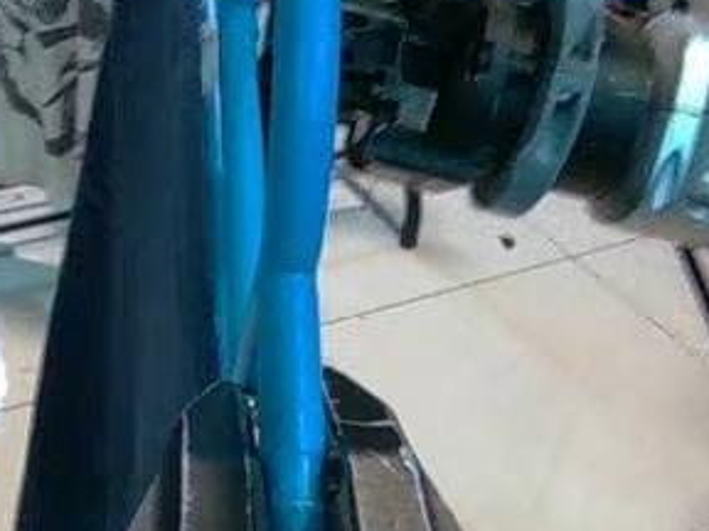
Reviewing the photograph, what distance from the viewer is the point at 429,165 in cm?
29.7

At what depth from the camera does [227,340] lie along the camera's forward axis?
0.382 feet

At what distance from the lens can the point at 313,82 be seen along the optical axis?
87mm

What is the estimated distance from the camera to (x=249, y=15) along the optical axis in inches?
5.67

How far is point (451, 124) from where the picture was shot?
0.288m

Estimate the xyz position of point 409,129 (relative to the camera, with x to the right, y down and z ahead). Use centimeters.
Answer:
(1.5, -3.9, 28.8)

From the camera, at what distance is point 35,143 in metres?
1.380

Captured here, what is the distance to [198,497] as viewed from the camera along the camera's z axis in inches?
2.96

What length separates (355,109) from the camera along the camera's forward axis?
0.285 m

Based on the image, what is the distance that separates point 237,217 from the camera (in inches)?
5.15

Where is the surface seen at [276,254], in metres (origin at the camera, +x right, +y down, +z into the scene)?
(-0.007, -0.001, 0.088)
